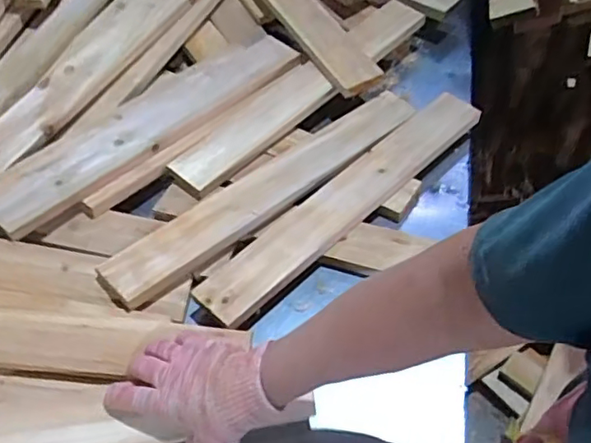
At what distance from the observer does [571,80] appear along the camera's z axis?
1.011 m

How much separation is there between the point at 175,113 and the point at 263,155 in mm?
154

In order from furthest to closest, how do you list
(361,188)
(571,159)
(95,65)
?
(571,159)
(95,65)
(361,188)

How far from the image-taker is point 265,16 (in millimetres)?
1103

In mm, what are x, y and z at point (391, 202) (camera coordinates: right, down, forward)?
(136, -26, 830)

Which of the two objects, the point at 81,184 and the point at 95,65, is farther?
the point at 95,65

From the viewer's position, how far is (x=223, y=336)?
26.12 inches

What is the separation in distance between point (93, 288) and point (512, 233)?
536 millimetres

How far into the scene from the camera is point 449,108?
915 millimetres

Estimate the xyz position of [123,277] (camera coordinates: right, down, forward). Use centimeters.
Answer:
(-20.6, 6.8, 70.1)

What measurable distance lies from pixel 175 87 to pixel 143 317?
0.441 meters

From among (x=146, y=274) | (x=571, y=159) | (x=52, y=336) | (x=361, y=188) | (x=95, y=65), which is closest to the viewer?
(x=52, y=336)

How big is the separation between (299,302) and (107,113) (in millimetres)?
435

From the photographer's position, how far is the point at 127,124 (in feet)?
2.915

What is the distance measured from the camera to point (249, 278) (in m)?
0.712

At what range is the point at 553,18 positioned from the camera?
95.8cm

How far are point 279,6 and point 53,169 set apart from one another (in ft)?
1.686

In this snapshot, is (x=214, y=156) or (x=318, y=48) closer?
(x=214, y=156)

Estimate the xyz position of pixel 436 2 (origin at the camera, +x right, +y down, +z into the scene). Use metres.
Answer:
(0.261, -0.402, 1.106)

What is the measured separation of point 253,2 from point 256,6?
11 mm

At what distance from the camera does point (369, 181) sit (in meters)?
0.829

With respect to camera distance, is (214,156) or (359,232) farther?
(214,156)

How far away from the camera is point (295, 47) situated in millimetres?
1053
